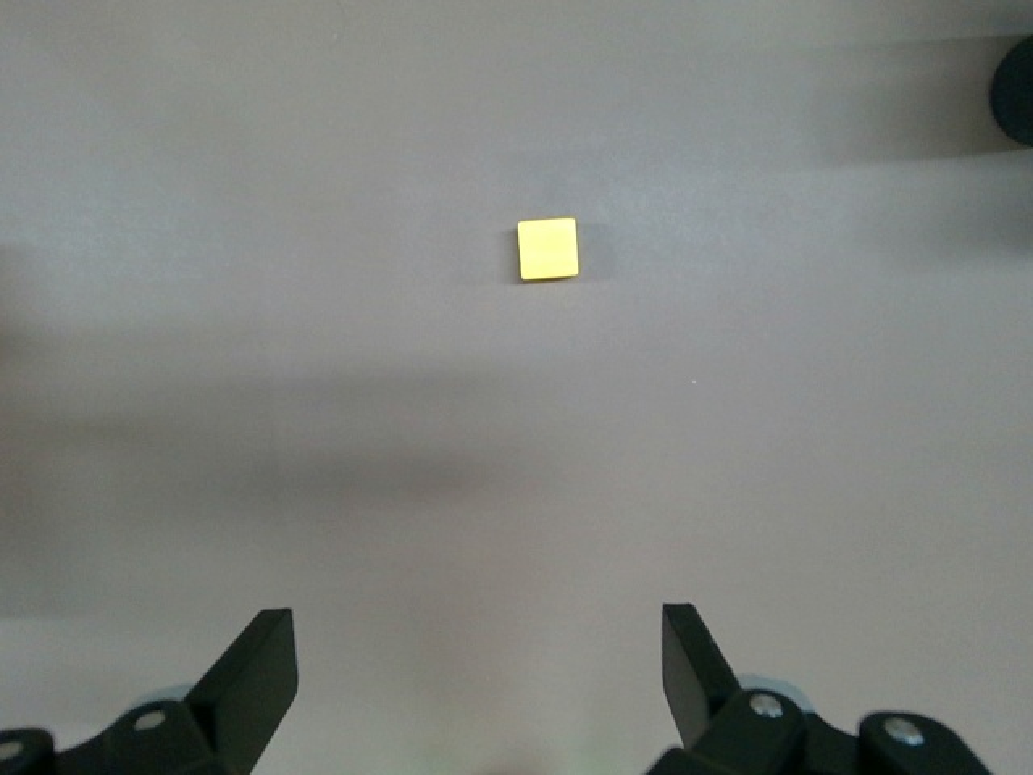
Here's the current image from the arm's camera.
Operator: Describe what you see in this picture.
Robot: A small yellow block sits on a plain grey surface, with two black gripper fingers at the bottom and part of a dark rounded object at the upper right edge.
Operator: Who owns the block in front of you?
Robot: I can't tell who owns it from a photo.
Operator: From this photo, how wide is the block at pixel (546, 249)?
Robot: About 5.3cm
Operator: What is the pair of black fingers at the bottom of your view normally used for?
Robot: Gripping and picking up objects
